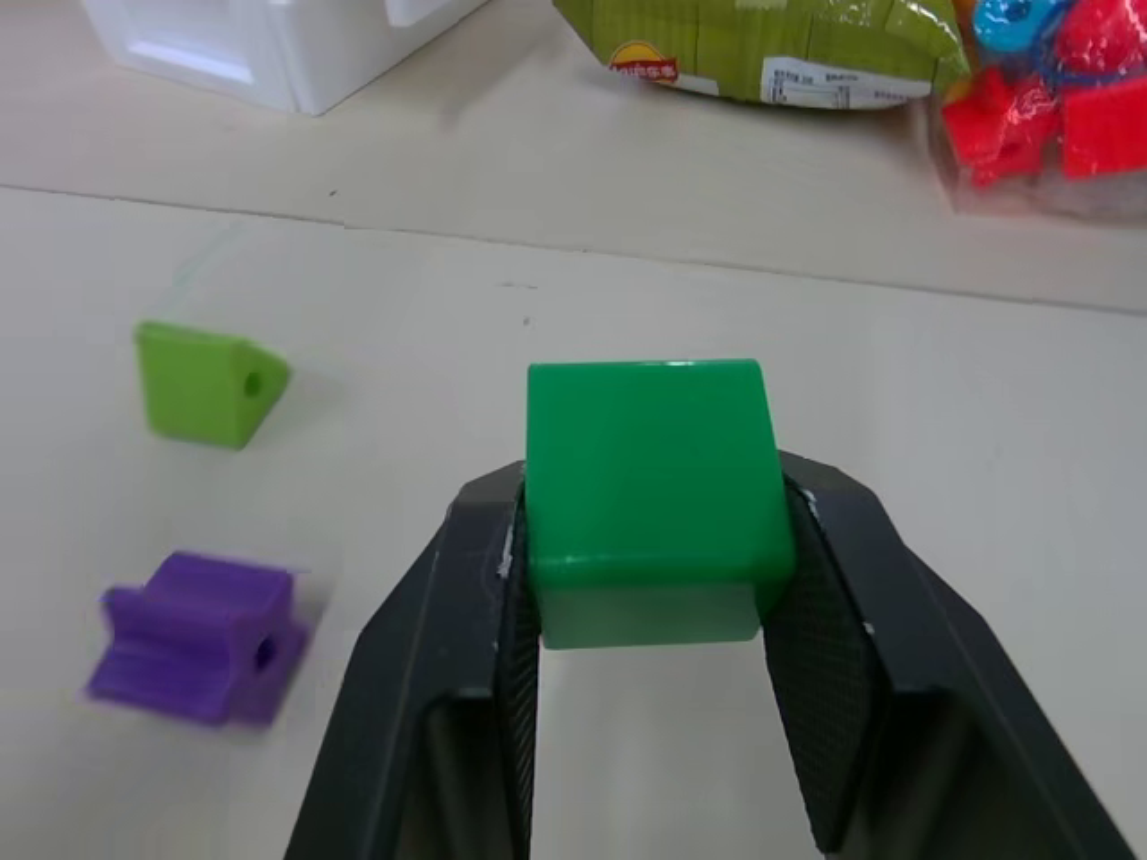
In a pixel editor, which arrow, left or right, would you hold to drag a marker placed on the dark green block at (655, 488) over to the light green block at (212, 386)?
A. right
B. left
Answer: B
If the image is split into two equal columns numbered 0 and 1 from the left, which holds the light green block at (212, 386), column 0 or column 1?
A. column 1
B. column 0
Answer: B
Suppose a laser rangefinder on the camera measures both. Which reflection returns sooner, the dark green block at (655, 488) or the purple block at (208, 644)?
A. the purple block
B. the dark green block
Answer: B
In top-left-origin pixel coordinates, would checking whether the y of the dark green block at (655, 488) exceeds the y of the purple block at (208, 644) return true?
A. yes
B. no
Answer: B
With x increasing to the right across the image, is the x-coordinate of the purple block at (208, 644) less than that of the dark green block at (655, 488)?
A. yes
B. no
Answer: A
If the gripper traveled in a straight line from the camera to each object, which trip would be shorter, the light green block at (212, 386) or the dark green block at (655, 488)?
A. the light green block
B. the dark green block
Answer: B
